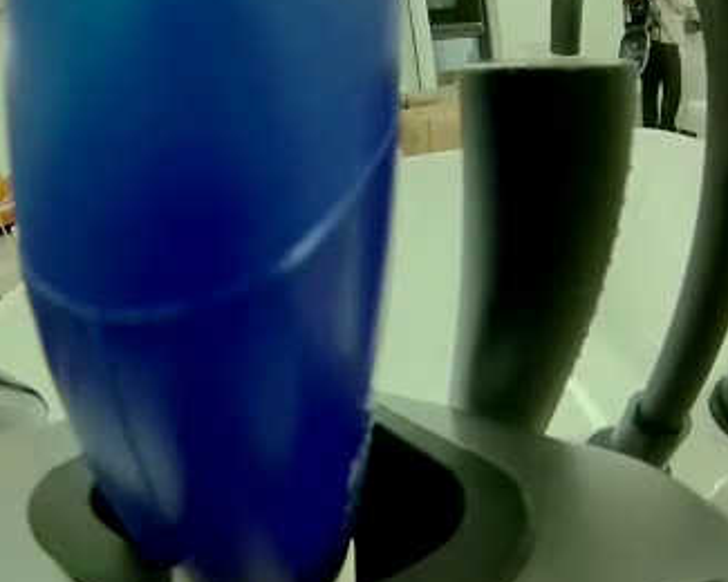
**What is the distance between the camera and point (126, 265)? Tell me briefly.**
4.6 centimetres from the camera.

**Find the blue bottle. Give the pixel, then the depth in centimeters.**
(204, 155), 4.5 centimetres

**What's the depth of point (467, 48) in this frame? Answer in a sentence.**
The camera is 292.0 centimetres from point (467, 48).

